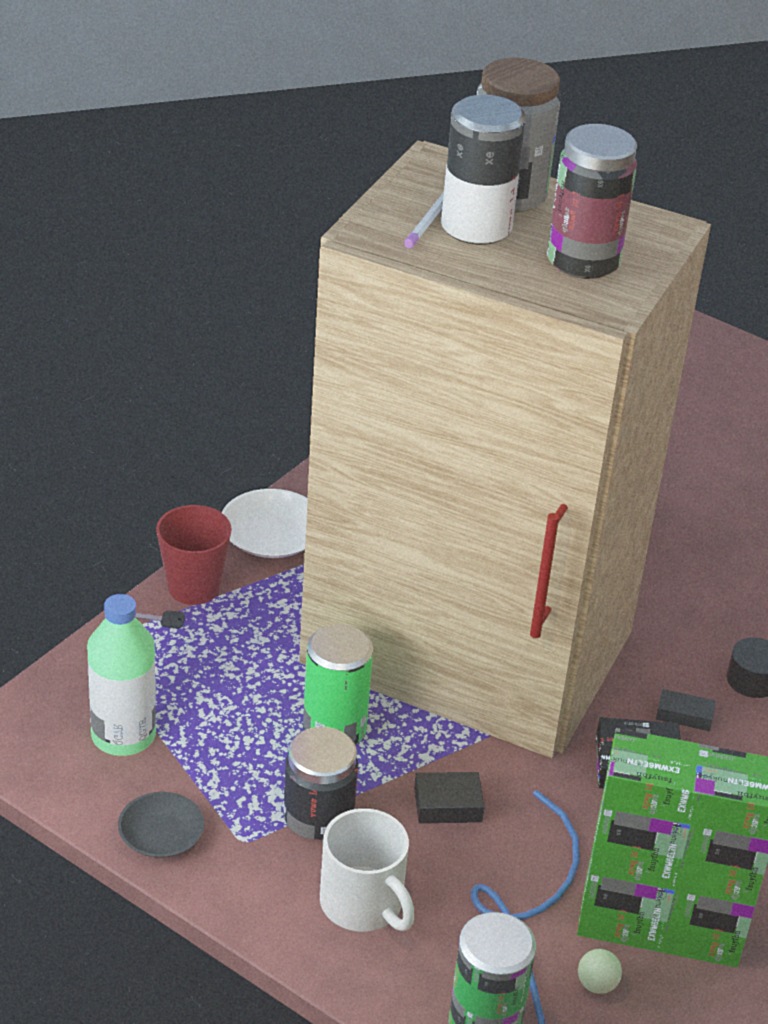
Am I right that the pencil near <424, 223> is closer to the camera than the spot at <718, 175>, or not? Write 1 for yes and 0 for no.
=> 1
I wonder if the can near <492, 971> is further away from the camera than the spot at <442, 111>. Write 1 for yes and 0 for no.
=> 0
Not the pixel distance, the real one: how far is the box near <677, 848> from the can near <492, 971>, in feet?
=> approx. 0.7 feet
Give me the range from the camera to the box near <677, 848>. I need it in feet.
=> approx. 5.8 feet
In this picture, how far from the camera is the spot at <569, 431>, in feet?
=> approx. 5.8 feet
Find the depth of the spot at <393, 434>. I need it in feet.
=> approx. 6.1 feet
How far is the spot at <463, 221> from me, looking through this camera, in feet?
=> approx. 5.9 feet
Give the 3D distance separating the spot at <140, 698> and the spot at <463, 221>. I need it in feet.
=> approx. 1.9 feet
